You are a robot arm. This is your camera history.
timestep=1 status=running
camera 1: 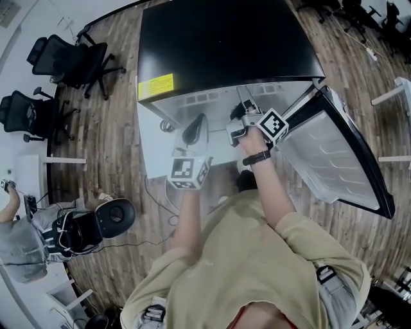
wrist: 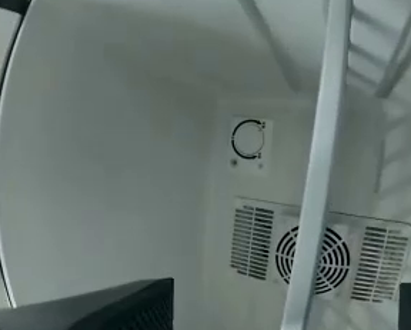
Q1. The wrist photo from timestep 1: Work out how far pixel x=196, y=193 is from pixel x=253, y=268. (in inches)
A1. 4.1 inches.

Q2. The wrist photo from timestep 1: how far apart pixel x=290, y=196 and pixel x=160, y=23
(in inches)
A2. 7.0 inches.

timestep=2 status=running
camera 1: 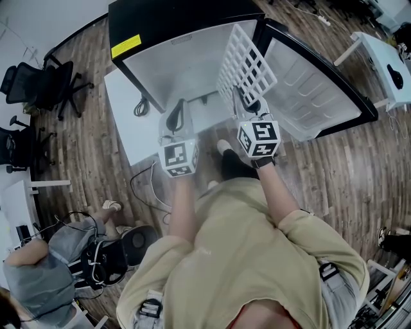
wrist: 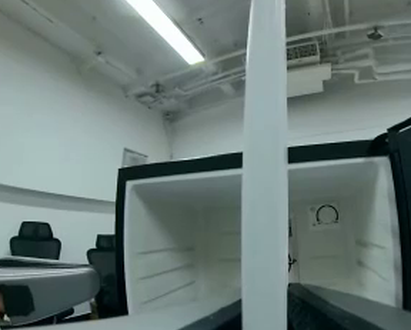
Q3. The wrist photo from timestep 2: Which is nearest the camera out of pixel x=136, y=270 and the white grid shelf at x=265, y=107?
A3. The white grid shelf at x=265, y=107.

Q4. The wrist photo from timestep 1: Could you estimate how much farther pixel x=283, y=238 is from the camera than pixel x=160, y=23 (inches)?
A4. 2.7 inches.

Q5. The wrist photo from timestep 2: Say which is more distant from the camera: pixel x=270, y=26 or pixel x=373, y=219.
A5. Pixel x=373, y=219.

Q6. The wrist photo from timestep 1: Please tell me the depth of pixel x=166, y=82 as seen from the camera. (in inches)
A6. 7.8 inches.

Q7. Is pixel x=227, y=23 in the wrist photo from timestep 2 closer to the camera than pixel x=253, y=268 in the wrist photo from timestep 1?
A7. No.

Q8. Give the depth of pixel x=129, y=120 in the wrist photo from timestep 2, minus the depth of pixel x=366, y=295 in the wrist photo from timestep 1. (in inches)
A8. 119.9 inches.

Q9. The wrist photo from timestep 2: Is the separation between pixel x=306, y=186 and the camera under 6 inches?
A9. No.

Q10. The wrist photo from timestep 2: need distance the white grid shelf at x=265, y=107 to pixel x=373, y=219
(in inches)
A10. 10.3 inches.

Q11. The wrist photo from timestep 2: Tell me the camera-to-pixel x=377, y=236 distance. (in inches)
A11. 8.0 inches.

